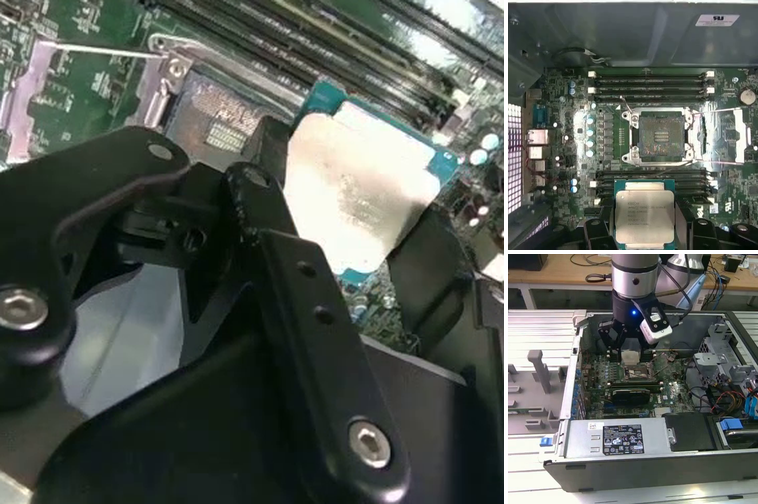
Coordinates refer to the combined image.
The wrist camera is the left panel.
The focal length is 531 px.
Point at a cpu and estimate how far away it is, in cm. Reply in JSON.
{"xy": [356, 193], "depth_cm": 14.4}
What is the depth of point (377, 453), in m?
0.06
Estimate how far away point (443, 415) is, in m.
0.08
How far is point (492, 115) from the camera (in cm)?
25.8
